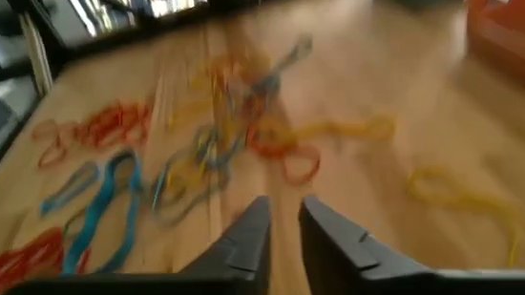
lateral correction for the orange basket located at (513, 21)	Right.
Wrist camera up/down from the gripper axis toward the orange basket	Up.
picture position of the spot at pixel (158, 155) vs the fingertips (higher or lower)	Higher.
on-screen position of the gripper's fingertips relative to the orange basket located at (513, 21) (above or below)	Below.
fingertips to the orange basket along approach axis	0.300 metres.
